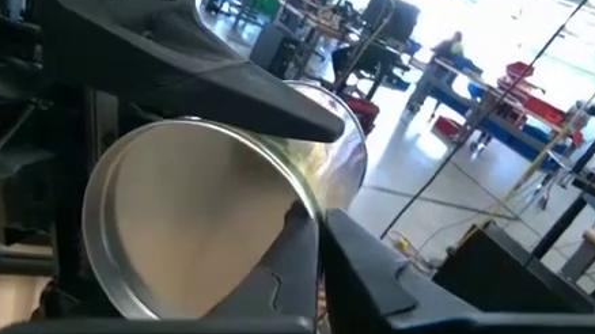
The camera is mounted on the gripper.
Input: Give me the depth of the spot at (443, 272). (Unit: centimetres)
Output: 240.7
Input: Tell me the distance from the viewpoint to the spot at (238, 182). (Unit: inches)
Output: 4.9
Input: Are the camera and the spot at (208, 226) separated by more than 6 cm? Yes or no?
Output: yes
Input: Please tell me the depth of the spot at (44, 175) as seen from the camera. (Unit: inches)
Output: 5.6
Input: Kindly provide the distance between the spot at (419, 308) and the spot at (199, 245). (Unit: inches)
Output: 3.4
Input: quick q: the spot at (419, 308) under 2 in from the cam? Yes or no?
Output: no
